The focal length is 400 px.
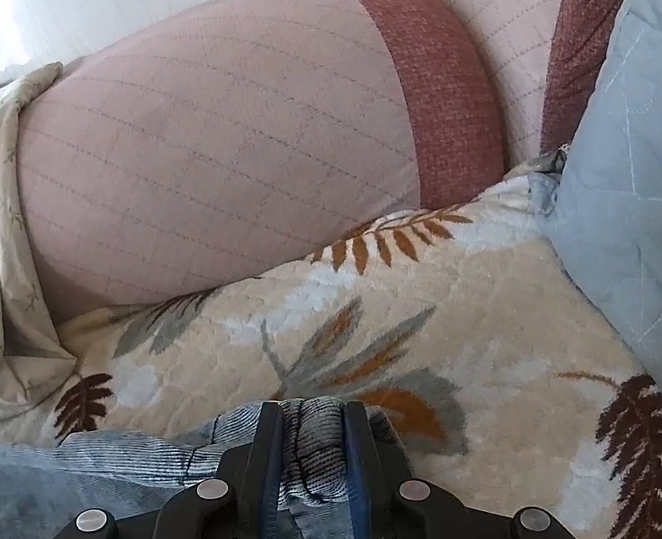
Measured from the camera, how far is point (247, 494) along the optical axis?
0.07 metres

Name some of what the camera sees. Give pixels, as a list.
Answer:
- pants [53,501]

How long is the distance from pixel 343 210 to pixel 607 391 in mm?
237

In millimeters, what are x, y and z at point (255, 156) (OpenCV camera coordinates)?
(-56, -86, 289)

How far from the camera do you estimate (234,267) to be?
32.9 cm

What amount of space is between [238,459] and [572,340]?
226 mm

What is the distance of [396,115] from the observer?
292 mm

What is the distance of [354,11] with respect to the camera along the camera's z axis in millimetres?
284

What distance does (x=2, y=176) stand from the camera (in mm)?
257

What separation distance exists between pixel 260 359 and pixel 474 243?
182mm

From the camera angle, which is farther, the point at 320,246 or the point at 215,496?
the point at 320,246

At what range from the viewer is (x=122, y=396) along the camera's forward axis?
26.3cm

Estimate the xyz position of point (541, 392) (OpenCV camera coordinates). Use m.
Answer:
(0.127, 0.069, 0.204)

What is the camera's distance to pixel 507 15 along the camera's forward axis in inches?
11.27

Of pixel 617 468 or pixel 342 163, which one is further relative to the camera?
pixel 342 163

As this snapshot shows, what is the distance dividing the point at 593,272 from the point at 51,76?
1.872 feet

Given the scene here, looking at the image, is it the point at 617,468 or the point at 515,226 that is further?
the point at 515,226

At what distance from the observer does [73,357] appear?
28.9 cm
